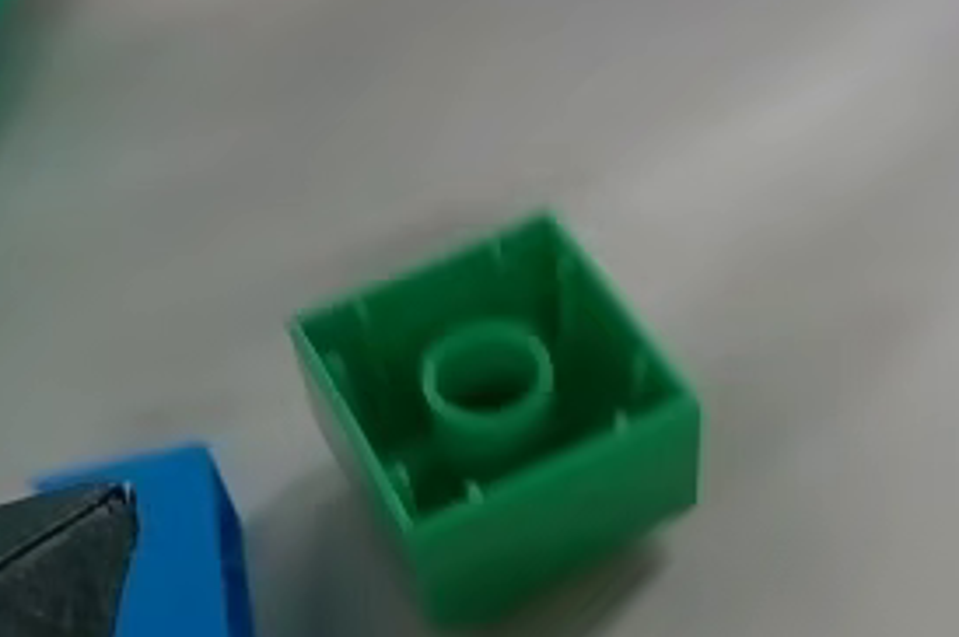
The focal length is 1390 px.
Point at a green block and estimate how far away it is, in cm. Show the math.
Position in the image: (502, 418)
Edges: (427, 265), (591, 566)
Size in pixels = √((591 − 427)² + (566 − 265)²) = 343 px
Physical size ≈ 4.0 cm
Distance from the camera = focal length × physical size / size in pixels = 1390 × 4.0 / 343 = 16.2 cm
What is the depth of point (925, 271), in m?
0.182
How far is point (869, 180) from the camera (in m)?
0.194
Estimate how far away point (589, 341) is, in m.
0.162
